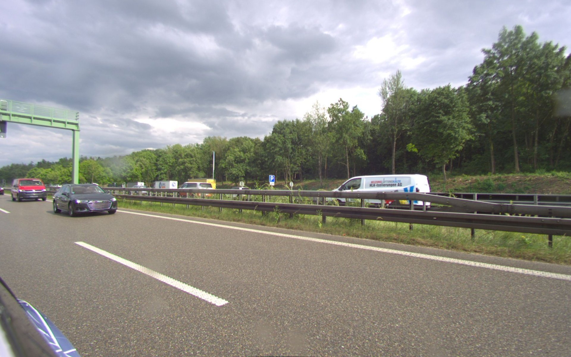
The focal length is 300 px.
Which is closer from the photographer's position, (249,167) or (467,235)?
(467,235)

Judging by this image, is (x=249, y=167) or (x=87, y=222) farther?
(x=249, y=167)

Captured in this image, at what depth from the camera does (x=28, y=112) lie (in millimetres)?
27224

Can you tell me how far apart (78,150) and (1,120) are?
20.2 ft

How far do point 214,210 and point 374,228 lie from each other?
7.89 metres

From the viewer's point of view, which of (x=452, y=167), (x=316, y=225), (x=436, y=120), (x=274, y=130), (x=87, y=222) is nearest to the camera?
(x=316, y=225)

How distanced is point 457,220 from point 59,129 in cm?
3493

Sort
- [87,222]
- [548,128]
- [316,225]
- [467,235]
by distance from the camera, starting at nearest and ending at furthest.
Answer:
[467,235]
[316,225]
[87,222]
[548,128]

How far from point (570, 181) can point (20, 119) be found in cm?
5049

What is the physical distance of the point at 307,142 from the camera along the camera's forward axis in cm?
5909

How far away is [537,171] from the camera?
35.6m

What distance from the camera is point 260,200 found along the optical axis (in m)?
11.9

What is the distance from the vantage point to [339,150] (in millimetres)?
49817

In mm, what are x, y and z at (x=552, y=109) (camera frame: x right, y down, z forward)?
(35376, -8570, 38685)

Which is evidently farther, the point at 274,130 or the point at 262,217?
the point at 274,130

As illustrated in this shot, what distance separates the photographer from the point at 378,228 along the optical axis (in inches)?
313

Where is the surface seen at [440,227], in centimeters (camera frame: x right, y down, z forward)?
(398, 121, 742)

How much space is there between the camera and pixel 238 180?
247ft

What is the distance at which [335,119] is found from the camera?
49718 mm

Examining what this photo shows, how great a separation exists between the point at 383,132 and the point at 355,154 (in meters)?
11.6

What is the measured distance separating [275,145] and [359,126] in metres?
21.8

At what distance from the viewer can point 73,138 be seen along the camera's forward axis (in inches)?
1191

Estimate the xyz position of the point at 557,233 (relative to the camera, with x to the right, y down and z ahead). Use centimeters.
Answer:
(509, 101, 545)
